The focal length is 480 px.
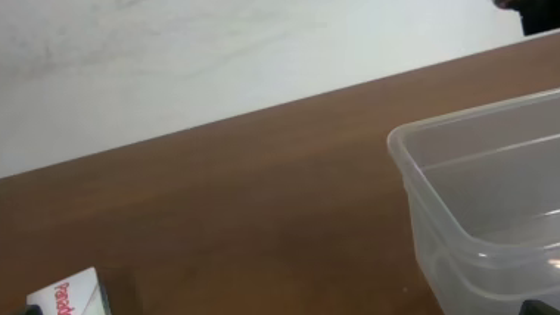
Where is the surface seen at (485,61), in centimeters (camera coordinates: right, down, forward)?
(27.0, -12.7, 62.5)

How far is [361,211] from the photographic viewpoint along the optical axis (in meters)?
0.40

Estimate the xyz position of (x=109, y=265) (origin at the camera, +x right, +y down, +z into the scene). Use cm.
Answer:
(-14.6, 9.3, 41.1)

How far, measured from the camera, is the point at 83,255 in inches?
17.03

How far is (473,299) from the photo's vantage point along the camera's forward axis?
217 mm

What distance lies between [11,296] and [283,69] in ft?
1.29

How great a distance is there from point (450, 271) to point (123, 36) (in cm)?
47.5

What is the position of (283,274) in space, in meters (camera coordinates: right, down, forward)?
(0.003, 0.088, 0.358)

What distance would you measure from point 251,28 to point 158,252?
1.006 ft

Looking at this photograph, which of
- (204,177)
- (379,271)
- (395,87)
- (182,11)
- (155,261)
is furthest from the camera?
(395,87)

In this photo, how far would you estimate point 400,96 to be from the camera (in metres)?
0.58

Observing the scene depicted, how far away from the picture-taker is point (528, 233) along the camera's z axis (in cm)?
33.9

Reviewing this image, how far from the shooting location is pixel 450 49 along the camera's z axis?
2.116 ft

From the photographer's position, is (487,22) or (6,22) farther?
(487,22)

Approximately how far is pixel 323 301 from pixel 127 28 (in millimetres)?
404

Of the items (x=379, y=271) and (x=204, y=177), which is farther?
(x=204, y=177)

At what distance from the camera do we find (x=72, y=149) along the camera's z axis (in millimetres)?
620

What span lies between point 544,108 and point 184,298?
28.6 cm

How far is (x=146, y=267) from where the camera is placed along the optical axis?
39.8cm

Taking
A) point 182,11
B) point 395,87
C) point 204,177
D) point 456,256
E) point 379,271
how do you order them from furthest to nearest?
point 395,87
point 182,11
point 204,177
point 379,271
point 456,256

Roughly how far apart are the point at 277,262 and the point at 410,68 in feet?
1.27

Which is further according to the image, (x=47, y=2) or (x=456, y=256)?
(x=47, y=2)

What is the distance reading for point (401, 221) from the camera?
1.252 ft
